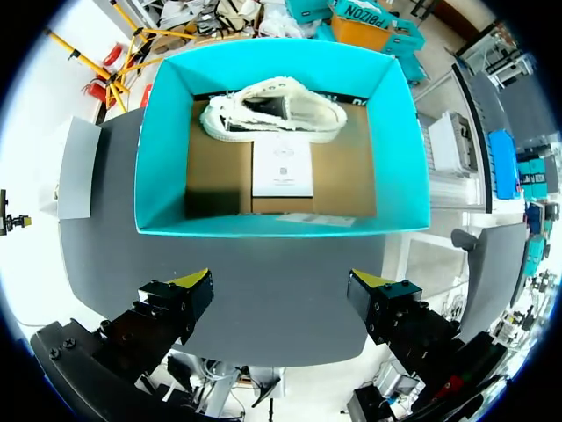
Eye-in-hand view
Which is at less depth: the box seen at (281, 57) or the point at (221, 310)? Tell me briefly. Should be the box seen at (281, 57).
How far off is the point at (332, 356) from whoever took this picture, in cm? Tell me briefly. About 36.0 centimeters from the camera.
What's the distance to the white card seen at (283, 163) from the camera position, in cm? Tell me briefly. Estimated at 34.6 centimeters.
Compute the depth of the point at (128, 183) in camera coordinates. Use cm. Tell me briefly. Its depth is about 34.4 centimeters.
